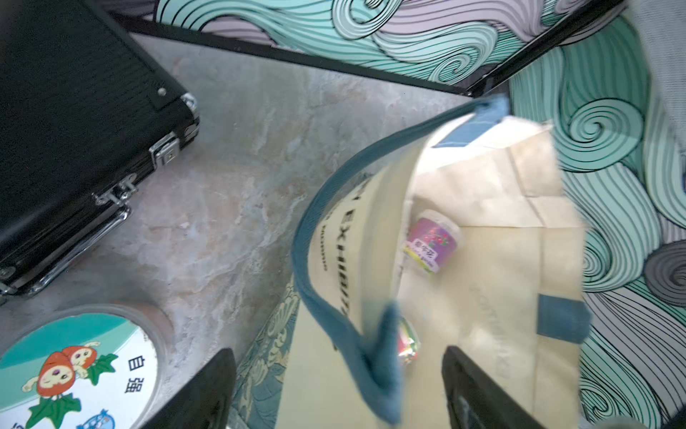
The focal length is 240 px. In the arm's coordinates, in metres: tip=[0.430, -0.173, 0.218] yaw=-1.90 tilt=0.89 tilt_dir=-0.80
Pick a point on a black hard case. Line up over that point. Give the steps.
Black hard case: at (74, 129)
Going straight down, the gripper lands at: (248, 318)
Offset right in the image ≈ -0.149 m
Offset up in the image ≈ 0.132 m
Image right, in the arm's axes = (cos(yaw), sin(yaw)) = (cos(-1.90), sin(-1.90)) = (-0.323, -0.946)
Image up, in the arm's axes = (-sin(yaw), cos(yaw)) = (0.946, -0.323)
Move = offset right × image right + offset up × image up = -0.149 × (-0.323, -0.946) + 0.132 × (0.946, -0.323) = (0.173, 0.098) m
Target = tip + move = (0.430, -0.173) + (0.173, 0.098) = (0.603, -0.075) m
Distance to move = √(0.173² + 0.098²) = 0.199 m
Lined up to begin with (within 0.02 m)? 0.199 ≥ 0.02, so no
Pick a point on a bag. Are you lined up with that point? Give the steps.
Bag: at (493, 300)
Going straight down, the gripper lands at: (248, 318)
Offset right in the image ≈ 0.246 m
Offset up in the image ≈ 0.017 m
Image right, in the arm's axes = (cos(yaw), sin(yaw)) = (cos(-1.90), sin(-1.90)) = (-0.323, -0.946)
Image up, in the arm's axes = (-sin(yaw), cos(yaw)) = (0.946, -0.323)
Move = offset right × image right + offset up × image up = 0.246 × (-0.323, -0.946) + 0.017 × (0.946, -0.323) = (-0.063, -0.238) m
Target = tip + move = (0.430, -0.173) + (-0.063, -0.238) = (0.367, -0.411) m
Distance to move = √((-0.063)² + (-0.238)²) = 0.246 m
Lined up (within 0.02 m)? 0.246 ≥ 0.02, so no
